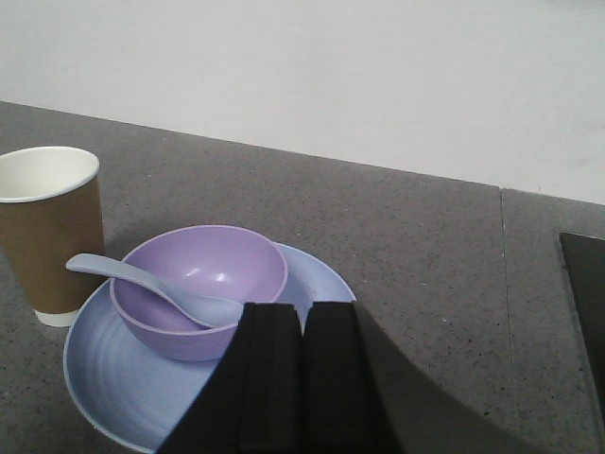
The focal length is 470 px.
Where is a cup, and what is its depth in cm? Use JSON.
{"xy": [51, 222], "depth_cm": 33.8}
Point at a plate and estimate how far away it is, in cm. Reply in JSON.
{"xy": [133, 392], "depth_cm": 33.4}
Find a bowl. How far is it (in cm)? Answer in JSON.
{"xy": [230, 262], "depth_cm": 42.3}
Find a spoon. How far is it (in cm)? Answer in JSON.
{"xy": [206, 311], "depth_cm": 39.0}
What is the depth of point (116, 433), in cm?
28.6
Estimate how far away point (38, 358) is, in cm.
36.3
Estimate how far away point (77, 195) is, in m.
0.34
